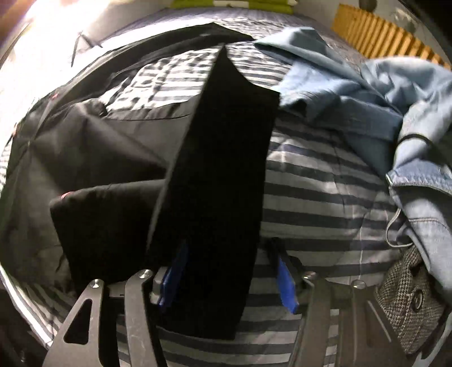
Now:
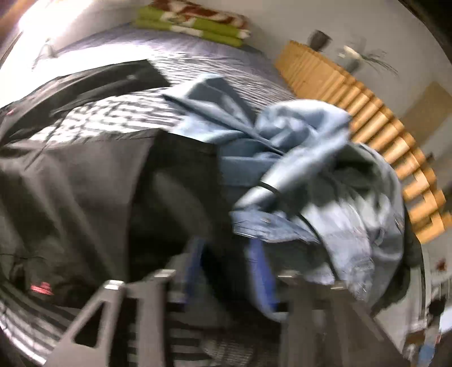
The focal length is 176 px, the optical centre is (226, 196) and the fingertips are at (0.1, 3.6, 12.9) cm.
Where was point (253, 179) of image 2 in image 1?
[391, 133]
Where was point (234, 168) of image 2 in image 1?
[377, 118]
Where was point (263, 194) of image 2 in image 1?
[421, 146]
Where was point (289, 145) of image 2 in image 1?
[400, 103]
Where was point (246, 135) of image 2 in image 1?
[363, 87]
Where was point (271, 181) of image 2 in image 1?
[422, 132]
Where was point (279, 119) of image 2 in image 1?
[383, 76]
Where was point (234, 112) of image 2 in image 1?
[342, 63]
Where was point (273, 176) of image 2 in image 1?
[421, 127]
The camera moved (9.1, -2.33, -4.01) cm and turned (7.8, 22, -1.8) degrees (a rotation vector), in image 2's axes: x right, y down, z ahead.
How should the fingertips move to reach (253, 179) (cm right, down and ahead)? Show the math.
Match in image 1: (391, 133)
Lens distortion: too large to triangulate
Depth by eye: about 22.8 cm
Right of the camera = (x - centre x) * depth / focal length = (253 - 226) * 22.8 / 176 = 3.5 cm
Down from the camera = (y - centre y) * depth / focal length = (179 - 196) * 22.8 / 176 = -2.2 cm
Offset = (right, down, depth) - fingertips = (3.5, -2.2, 22.8) - (0.1, 3.6, 12.9) = (3.4, -5.8, 9.9) cm
Between the fingers? no
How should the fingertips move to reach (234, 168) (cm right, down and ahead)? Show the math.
Match in image 1: (377, 118)
Lens distortion: too large to triangulate
Depth by eye: about 21.4 cm
Right of the camera = (x - centre x) * depth / focal length = (234 - 226) * 21.4 / 176 = 1.0 cm
Down from the camera = (y - centre y) * depth / focal length = (168 - 196) * 21.4 / 176 = -3.4 cm
Offset = (right, down, depth) - fingertips = (1.0, -3.4, 21.4) - (0.1, 3.6, 12.9) = (0.9, -7.0, 8.5) cm
Between the fingers? no
